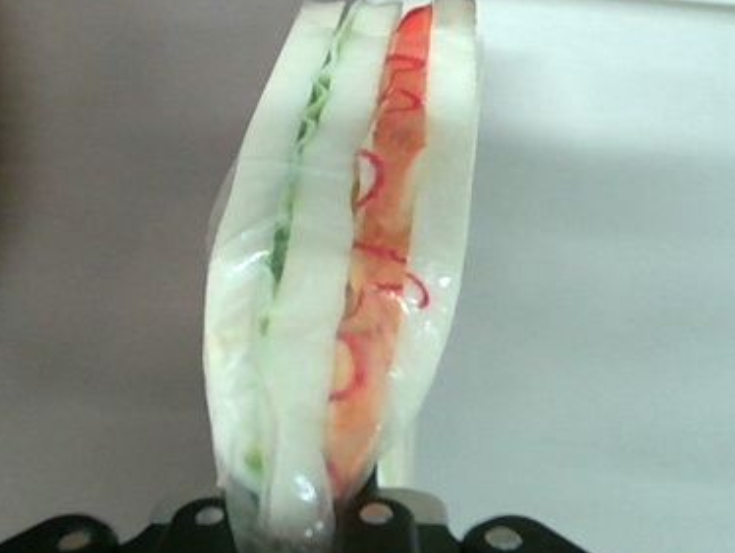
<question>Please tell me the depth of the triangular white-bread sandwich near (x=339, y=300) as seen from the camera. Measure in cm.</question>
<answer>14.1 cm</answer>
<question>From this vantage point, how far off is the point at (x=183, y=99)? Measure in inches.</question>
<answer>11.1 in</answer>
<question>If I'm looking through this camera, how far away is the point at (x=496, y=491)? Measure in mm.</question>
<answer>327 mm</answer>
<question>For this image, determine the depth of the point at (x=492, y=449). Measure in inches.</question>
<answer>12.6 in</answer>
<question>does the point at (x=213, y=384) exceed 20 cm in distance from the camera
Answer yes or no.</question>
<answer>no</answer>
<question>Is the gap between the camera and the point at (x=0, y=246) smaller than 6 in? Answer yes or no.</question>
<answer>no</answer>
